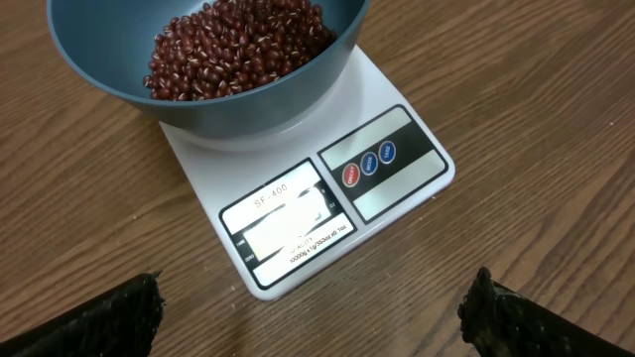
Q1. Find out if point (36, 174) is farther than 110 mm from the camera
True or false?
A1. True

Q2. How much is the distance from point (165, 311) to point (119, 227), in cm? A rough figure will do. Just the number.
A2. 7

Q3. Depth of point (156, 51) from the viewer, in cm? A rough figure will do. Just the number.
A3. 22

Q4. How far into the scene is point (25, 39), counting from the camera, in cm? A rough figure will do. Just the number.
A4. 29

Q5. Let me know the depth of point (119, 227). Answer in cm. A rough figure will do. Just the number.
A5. 22

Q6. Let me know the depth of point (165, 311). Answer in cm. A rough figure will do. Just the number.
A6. 20

